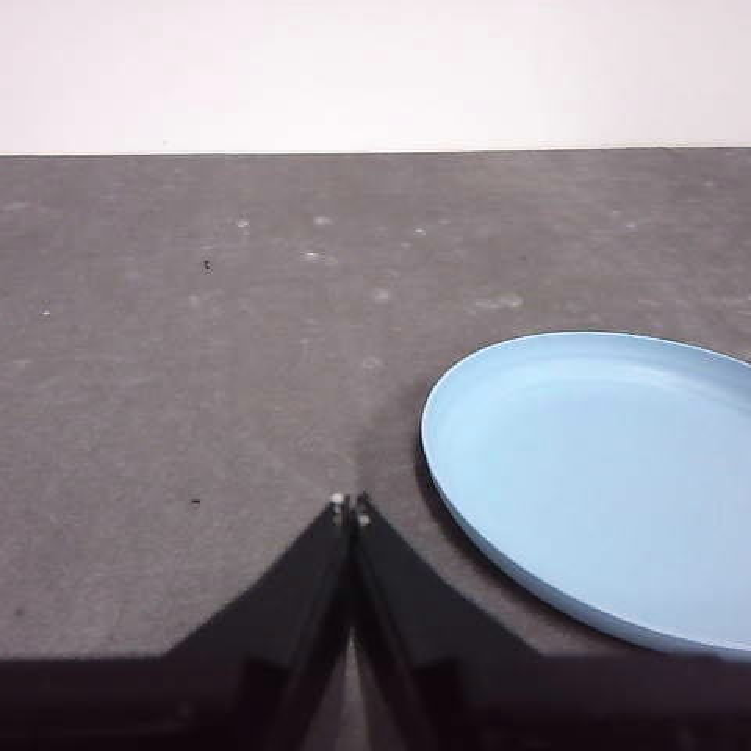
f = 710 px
Prompt: How far ahead, along the approach direction, is the plate located at column 643, row 487 from the gripper fingers in cm?
Response: about 16.4 cm

Prompt: teleop check: sideways distance from claw to the plate located at column 643, row 487 in cm?
Response: 13.0 cm right

